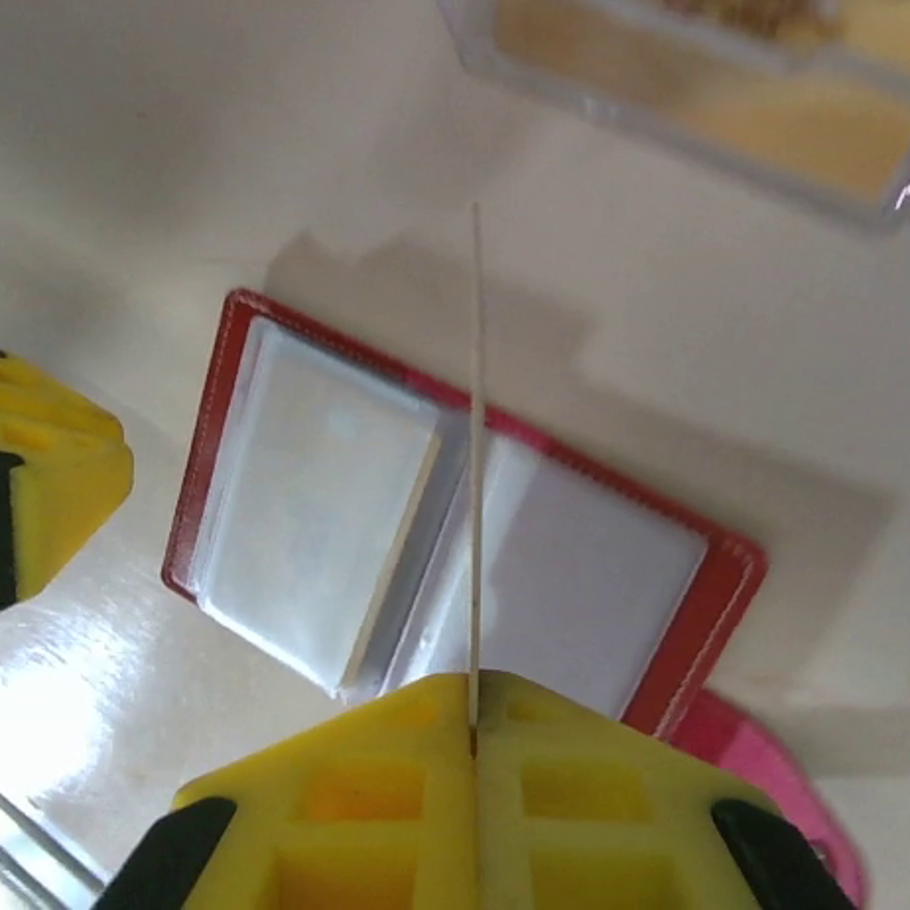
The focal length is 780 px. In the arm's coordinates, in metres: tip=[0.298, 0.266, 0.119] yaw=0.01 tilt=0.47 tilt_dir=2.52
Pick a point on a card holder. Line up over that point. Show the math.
Card holder: pixel (595, 556)
Going straight down, the gripper lands at: (634, 501)
Gap right in the picture ≈ -0.009 m
Gap up in the picture ≈ -0.015 m
Picture right, in the arm's axes = (cos(yaw), sin(yaw)) = (cos(0.01), sin(0.01)) = (1.000, 0.010)
Picture up, in the arm's axes = (-sin(yaw), cos(yaw)) = (-0.010, 1.000)
Move = gap right × picture right + gap up × picture up = -0.009 × (1.000, 0.010) + (-0.015) × (-0.010, 1.000) = (-0.009, -0.015) m
Target = tip + move = (0.298, 0.266) + (-0.009, -0.015) = (0.289, 0.251) m
Length of the move = √((-0.009)² + (-0.015)²) = 0.017 m
Lined up before the move (within 0.02 m)? 0.017 < 0.02, so yes
